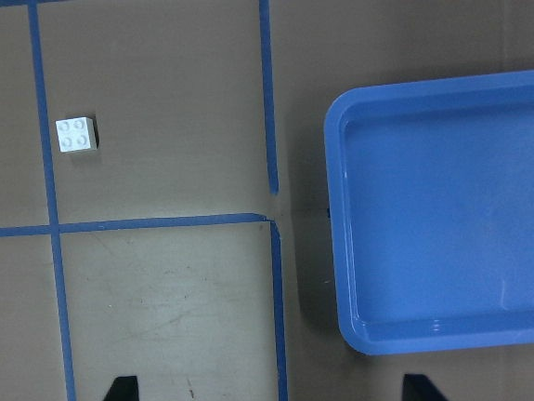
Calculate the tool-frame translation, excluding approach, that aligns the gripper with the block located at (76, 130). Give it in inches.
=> The in-plane displacement from the gripper axis to the block located at (76, 130) amounts to 7.2 inches to the left and 4.8 inches up.
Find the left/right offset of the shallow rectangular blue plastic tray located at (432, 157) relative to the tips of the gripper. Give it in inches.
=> 7.3 inches to the right to line up with the shallow rectangular blue plastic tray located at (432, 157).
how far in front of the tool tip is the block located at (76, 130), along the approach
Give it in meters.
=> The block located at (76, 130): 0.297 meters.
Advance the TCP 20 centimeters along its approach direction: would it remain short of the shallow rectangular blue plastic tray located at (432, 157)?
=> Yes
